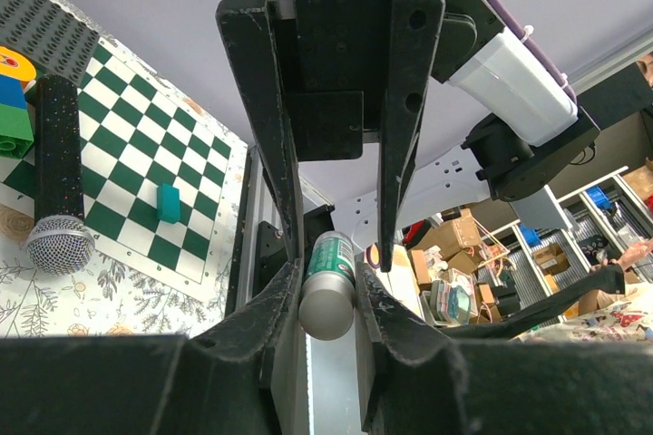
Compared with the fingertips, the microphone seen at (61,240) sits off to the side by 0.230 meters left.
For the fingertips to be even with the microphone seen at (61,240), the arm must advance 0.117 meters.
